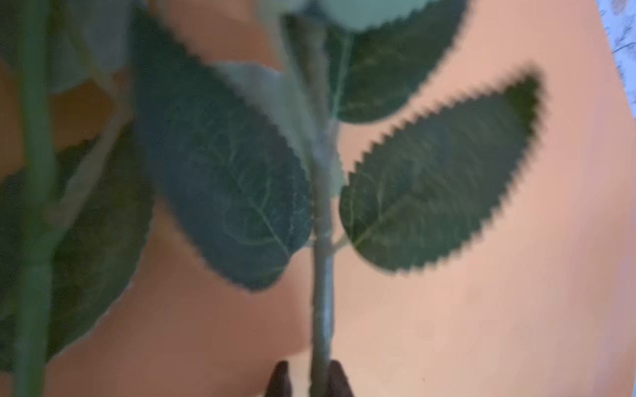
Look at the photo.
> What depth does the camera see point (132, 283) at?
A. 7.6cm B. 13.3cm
A. 7.6cm
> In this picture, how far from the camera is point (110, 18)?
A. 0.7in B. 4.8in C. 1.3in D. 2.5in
D. 2.5in
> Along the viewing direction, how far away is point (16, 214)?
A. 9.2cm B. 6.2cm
B. 6.2cm
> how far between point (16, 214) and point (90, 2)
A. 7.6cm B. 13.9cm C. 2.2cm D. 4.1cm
D. 4.1cm
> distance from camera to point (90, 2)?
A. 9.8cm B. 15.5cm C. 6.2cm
C. 6.2cm
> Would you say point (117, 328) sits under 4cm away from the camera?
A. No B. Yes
A. No
